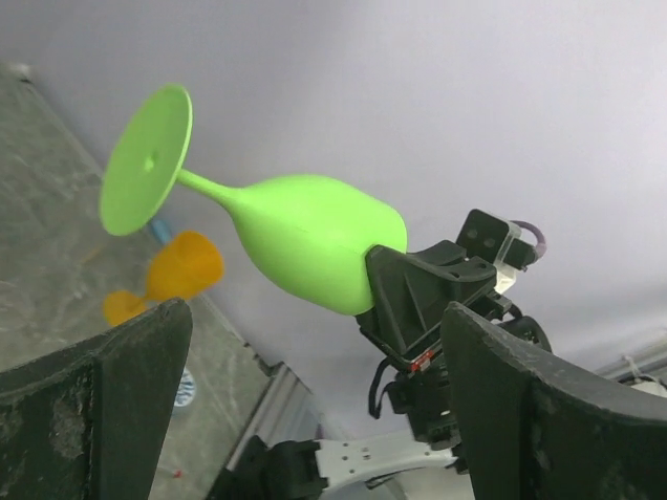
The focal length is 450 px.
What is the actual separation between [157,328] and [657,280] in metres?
0.791

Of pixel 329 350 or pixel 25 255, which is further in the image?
pixel 329 350

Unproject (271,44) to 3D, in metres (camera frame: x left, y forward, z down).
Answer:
(0.095, 0.689, -0.313)

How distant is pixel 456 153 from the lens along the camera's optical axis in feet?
2.261

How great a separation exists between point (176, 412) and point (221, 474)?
11.0cm

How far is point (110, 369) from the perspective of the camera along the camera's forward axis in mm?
95

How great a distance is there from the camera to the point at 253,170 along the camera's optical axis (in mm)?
764

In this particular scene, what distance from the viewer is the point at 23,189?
63.3cm

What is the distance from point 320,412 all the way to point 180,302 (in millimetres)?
829

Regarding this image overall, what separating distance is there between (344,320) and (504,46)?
0.512 metres

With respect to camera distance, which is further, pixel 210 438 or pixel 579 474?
pixel 210 438

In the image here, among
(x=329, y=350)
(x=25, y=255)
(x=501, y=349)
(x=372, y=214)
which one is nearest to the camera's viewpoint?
(x=501, y=349)

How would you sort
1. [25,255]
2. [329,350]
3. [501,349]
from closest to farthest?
[501,349], [25,255], [329,350]

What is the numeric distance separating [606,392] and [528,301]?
730mm

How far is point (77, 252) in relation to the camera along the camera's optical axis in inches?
25.58

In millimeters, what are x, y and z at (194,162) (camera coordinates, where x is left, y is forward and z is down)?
(240, 782, -151)

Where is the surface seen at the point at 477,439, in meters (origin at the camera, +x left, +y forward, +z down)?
(-0.035, 0.109, 0.046)

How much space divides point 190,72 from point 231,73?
0.232 ft

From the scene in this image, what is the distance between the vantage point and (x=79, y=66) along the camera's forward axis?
0.764 metres

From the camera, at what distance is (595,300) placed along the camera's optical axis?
723 millimetres

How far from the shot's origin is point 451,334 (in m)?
0.134

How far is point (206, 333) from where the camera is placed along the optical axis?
773 mm

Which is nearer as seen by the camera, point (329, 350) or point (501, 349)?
point (501, 349)
